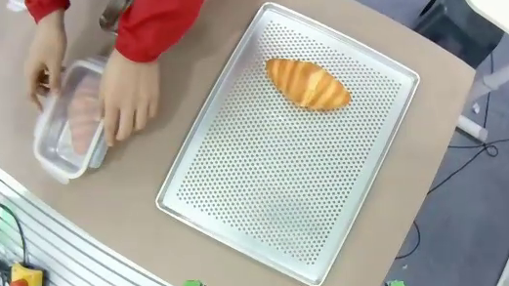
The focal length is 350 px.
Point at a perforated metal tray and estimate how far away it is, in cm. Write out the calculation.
Location: (271, 176)
Opposite edges: (206, 101), (371, 183)
Apparent size = sqrt((371 - 206)^2 + (183 - 101)^2) = 184 px
True size: about 30.8 cm
Distance = focal length * true size / apparent size = 350 * 30.8 / 184 = 58.6 cm
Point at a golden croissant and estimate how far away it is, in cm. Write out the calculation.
Location: (304, 82)
Opposite edges: (268, 61), (343, 106)
Apparent size = sqrt((343 - 268)^2 + (106 - 61)^2) = 87 px
True size: about 14.2 cm
Distance = focal length * true size / apparent size = 350 * 14.2 / 87 = 57.1 cm
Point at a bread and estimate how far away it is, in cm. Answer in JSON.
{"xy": [84, 121], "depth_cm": 53.3}
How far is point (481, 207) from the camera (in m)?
1.507
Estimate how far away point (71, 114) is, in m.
0.528
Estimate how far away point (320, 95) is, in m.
0.539
